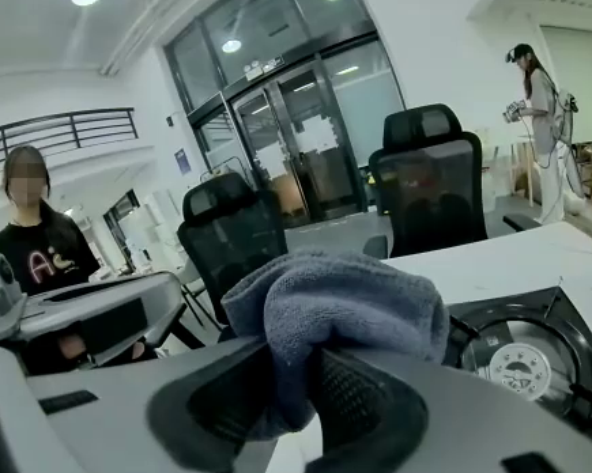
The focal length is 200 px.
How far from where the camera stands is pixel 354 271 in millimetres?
97

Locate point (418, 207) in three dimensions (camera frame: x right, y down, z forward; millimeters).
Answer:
(555, -133, 849)

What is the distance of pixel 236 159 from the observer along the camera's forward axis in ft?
10.471

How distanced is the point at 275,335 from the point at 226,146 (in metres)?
3.919

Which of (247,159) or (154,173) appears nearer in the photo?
(247,159)

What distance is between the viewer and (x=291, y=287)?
9.8 centimetres

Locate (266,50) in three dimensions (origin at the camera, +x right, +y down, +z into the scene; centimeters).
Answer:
(-45.2, -282.7, 249.0)

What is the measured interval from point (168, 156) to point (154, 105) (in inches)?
41.42

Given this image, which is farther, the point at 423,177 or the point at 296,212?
the point at 296,212

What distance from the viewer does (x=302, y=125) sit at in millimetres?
2886

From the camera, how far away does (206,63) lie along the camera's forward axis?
2.770 meters

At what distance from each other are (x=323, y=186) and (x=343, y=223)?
0.680 metres

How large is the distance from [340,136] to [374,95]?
0.753 m

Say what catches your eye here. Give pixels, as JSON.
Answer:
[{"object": "grey-blue cloth", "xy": [334, 294]}]

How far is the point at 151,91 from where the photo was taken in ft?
9.639

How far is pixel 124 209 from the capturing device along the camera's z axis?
4483 millimetres

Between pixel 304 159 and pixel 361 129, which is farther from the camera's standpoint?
pixel 304 159

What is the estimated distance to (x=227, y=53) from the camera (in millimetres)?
2653
